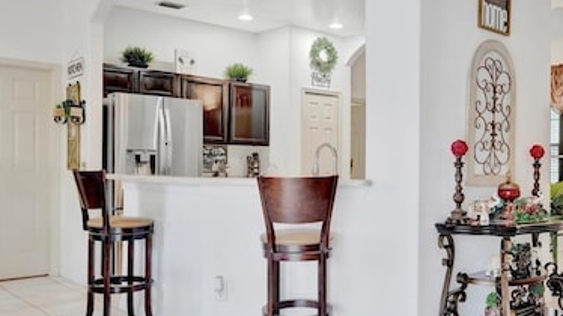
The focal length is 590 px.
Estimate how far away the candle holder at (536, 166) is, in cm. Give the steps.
Edges: (537, 143), (537, 197)
True span ≈ 39.1 cm
Apparent span = 197 − 143 = 54 px
Distance from the camera = focal length × true span ÷ apparent span = 590 × 39.1 ÷ 54 = 427.2 cm
